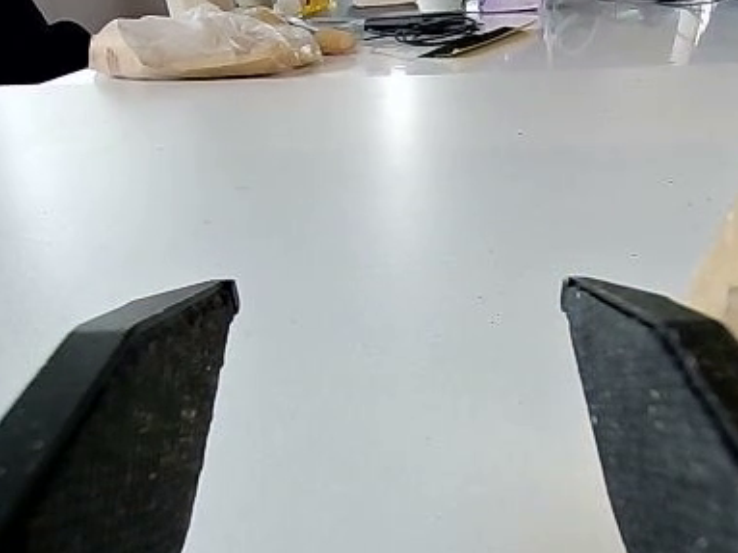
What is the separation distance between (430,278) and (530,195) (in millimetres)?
86

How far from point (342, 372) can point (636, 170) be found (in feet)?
0.653

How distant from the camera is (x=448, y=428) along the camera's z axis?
143 mm

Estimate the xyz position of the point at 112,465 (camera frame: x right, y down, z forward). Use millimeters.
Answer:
(-27, 20, 64)

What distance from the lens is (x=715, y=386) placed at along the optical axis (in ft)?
0.199

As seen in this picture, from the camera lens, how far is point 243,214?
0.873 ft

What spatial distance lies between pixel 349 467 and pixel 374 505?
12 millimetres

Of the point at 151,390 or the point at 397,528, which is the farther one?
the point at 397,528

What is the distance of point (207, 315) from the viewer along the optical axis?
0.091 m

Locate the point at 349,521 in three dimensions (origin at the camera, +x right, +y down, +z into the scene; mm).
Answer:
(-4, 50, 122)

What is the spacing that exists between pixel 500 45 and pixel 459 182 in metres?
0.438

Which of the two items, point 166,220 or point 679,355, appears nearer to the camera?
point 679,355

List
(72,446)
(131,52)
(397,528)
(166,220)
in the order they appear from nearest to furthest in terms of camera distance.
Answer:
(72,446) < (397,528) < (166,220) < (131,52)

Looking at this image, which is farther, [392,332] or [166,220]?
[166,220]

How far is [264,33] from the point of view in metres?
0.556

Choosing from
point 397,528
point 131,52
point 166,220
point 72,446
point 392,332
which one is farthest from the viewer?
point 131,52

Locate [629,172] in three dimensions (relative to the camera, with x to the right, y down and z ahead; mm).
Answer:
(127, -51, 280)

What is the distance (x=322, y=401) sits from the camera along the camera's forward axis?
153 mm

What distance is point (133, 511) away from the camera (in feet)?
0.224

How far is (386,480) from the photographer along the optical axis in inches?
5.12

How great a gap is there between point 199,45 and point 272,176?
310mm

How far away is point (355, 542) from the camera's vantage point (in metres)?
0.117

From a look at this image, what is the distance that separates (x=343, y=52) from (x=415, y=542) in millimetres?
615
